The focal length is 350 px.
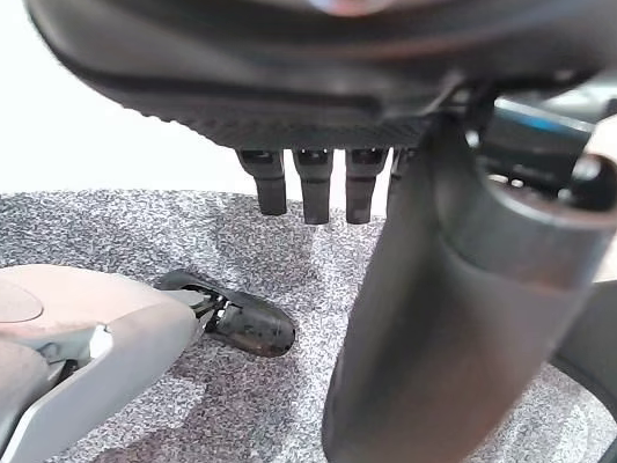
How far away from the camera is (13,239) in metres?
0.455

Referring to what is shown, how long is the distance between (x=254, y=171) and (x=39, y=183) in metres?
0.441

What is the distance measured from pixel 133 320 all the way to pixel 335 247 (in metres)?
0.315

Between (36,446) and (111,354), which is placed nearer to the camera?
(36,446)

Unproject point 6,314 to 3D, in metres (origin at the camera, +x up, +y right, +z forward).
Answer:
(-0.035, -0.127, 0.162)

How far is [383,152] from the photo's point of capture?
0.444 feet

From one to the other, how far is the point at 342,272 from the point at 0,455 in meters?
0.398

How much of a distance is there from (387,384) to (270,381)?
450 millimetres

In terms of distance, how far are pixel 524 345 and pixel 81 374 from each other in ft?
0.624

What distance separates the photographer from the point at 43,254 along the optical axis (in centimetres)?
45.7

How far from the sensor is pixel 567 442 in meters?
0.540

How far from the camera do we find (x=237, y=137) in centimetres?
8.9

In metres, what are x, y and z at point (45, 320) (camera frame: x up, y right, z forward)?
(-0.040, -0.119, 0.173)

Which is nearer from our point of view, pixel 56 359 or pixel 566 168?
pixel 566 168

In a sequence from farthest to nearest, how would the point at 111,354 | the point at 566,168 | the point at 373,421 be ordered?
the point at 111,354
the point at 373,421
the point at 566,168

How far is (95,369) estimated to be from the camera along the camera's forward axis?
0.604ft

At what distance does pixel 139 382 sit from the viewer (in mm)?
237

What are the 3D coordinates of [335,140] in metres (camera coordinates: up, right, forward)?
(0.023, 0.007, 0.088)

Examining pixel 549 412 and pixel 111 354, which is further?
pixel 549 412

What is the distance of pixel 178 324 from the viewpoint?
285 mm

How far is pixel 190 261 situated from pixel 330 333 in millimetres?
213

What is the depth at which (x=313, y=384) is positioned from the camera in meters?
0.483

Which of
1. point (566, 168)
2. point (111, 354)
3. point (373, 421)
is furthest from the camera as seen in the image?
point (111, 354)
